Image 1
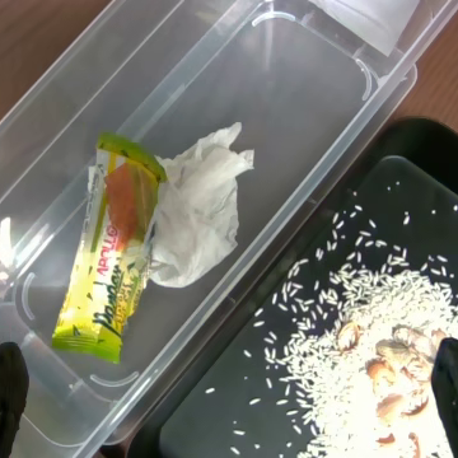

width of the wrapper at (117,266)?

4.1 centimetres

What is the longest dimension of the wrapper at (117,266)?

12.8 centimetres

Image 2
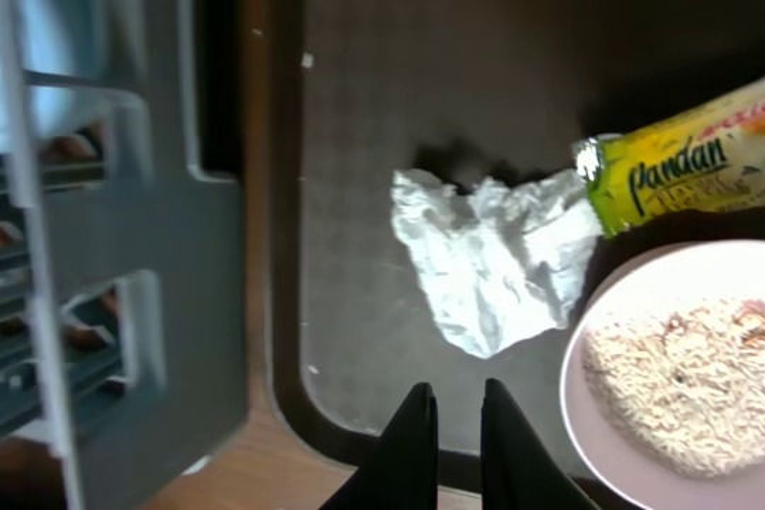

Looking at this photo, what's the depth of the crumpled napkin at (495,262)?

19.8 centimetres

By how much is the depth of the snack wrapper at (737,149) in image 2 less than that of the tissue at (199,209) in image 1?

7.5 centimetres

